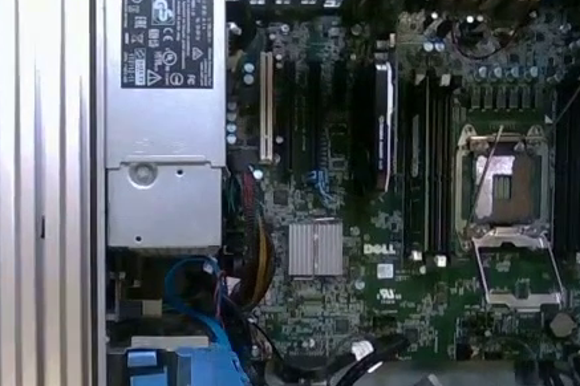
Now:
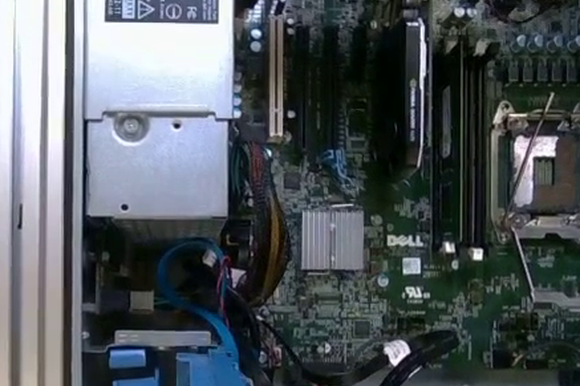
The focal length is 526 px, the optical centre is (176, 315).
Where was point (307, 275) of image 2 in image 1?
[293, 280]
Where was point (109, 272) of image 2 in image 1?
[125, 286]
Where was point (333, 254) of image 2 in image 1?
[316, 261]
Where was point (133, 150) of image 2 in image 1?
[145, 192]
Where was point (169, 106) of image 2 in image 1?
[173, 157]
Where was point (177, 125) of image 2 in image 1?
[180, 172]
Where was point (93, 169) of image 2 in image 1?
[113, 208]
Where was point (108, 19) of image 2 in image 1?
[123, 86]
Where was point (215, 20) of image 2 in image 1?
[210, 86]
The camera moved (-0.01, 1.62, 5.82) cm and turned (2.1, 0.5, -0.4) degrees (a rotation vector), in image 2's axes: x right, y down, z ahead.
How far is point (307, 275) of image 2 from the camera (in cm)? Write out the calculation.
Same point in image 1: (293, 280)
Lens distortion: small
Corrected for the turn = (293, 280) rotated by (-2.1, -0.5, 0.4) degrees = (288, 300)
Shift in y = 300 - 275 = 25 px
Pixels from centre = 300 - 315 = -15 px
Depth = (focal length × move down - pixels from centre × move ahead) / shift = (526 × 1.62 - (-15) × 5.82) / 25 = (852.12 - (-87.3)) / 25 = 939.42 / 25 = 37.6 cm
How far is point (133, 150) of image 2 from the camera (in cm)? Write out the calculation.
Same point in image 1: (145, 192)
Lens distortion: small
Corrected for the turn = (145, 192) rotated by (-2.1, -0.5, 0.4) degrees = (141, 212)
Shift in y = 212 - 150 = 62 px
Pixels from centre = 212 - 315 = -103 px
Depth = (focal length × move down - pixels from centre × move ahead) / shift = (526 × 1.62 - (-103) × 5.82) / 62 = (852.12 - (-599.46)) / 62 = 1451.58 / 62 = 23.4 cm
